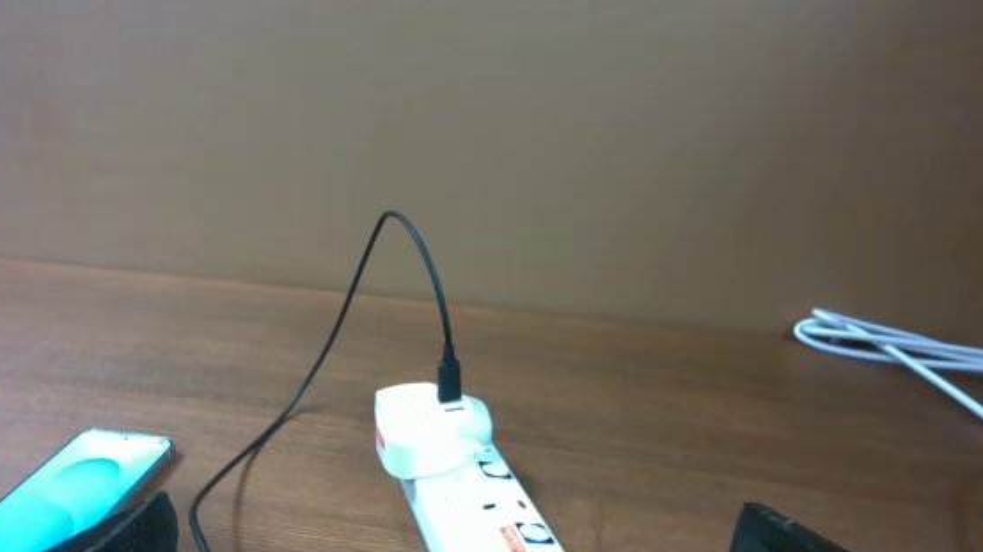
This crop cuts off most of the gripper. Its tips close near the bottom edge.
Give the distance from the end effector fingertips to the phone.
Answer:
Distance from the fingertips to the phone: 353 mm.
